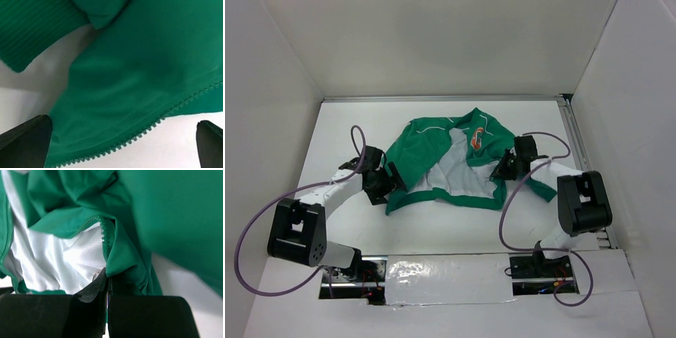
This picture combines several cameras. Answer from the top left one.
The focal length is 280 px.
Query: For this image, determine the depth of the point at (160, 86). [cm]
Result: 14.5 cm
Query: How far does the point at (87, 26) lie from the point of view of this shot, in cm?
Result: 15.1 cm
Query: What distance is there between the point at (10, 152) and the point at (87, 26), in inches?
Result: 3.0 in
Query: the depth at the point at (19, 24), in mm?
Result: 136 mm
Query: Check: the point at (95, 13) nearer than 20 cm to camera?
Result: yes
